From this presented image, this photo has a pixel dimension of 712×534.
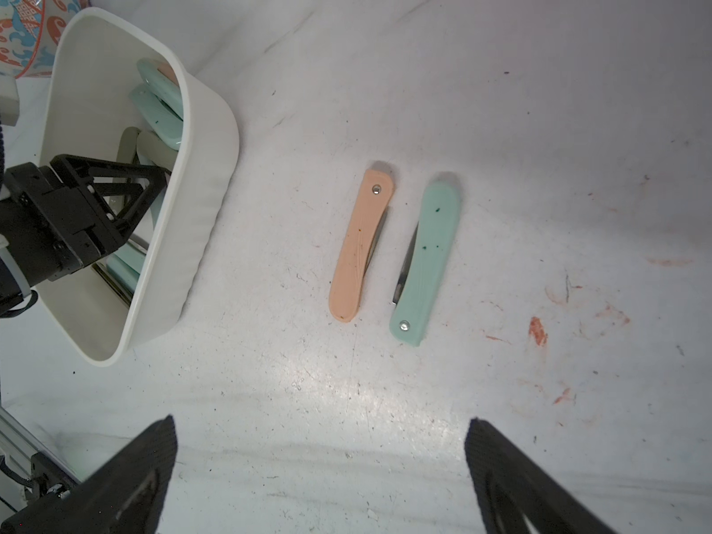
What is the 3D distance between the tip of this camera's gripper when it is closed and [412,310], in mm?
115

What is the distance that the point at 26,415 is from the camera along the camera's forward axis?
0.413 m

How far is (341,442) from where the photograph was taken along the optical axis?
0.762 ft

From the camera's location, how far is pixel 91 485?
6.0 centimetres

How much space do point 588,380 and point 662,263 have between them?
0.064 metres

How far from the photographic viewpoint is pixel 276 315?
0.791ft

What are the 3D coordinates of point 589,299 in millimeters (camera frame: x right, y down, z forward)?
(122, 16, 175)

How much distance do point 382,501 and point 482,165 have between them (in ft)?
0.745

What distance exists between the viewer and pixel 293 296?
23.4 centimetres

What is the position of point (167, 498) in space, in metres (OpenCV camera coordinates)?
(-0.210, 0.241, 0.310)

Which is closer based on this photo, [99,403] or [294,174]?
[294,174]

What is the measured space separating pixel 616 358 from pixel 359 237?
0.150 m

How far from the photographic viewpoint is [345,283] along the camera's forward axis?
20.9 cm

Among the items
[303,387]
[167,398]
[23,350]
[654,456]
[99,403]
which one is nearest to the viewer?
[654,456]

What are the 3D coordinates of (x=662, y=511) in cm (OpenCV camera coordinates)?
(15.5, 11.7, 17.5)

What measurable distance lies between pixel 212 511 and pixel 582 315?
35.6 centimetres

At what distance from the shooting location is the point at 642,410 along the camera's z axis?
0.173 m

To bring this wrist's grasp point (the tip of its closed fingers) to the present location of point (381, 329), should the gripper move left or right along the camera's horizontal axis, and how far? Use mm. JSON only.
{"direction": "right", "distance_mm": 28}

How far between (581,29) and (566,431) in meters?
0.199

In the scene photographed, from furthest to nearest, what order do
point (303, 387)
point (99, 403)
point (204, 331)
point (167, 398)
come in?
point (99, 403) > point (167, 398) > point (204, 331) > point (303, 387)

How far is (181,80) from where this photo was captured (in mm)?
172

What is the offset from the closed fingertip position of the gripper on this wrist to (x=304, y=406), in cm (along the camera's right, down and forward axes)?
(-3.2, 5.6, 14.6)

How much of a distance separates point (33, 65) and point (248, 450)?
0.391m

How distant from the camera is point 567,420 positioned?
0.184 meters

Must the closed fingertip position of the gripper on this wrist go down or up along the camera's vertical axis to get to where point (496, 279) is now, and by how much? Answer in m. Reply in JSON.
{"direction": "up", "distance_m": 0.044}

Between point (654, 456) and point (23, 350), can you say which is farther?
point (23, 350)

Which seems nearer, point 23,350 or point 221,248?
point 221,248
